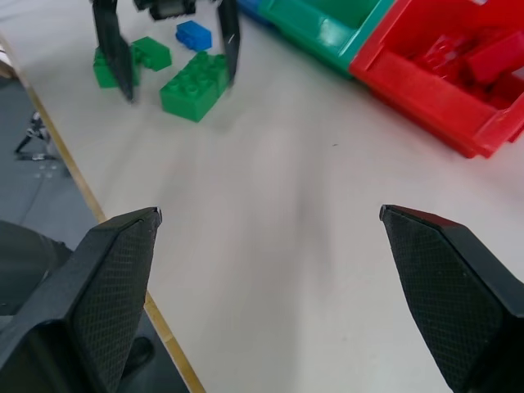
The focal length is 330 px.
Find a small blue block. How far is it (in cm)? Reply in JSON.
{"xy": [194, 34], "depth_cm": 29.8}
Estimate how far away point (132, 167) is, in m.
0.211
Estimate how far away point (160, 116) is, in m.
0.245
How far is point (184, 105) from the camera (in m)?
0.235
